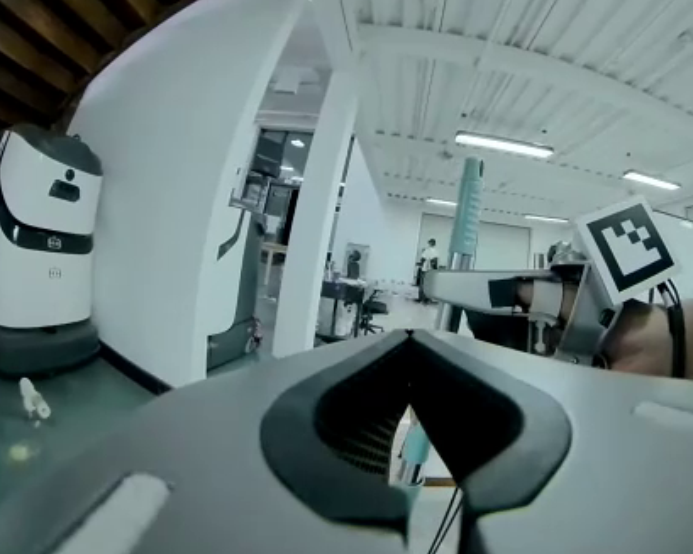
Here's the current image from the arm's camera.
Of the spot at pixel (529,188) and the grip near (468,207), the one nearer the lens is the grip near (468,207).
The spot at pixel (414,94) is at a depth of 2.1m.
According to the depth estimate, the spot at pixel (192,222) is 1.1m from the camera.
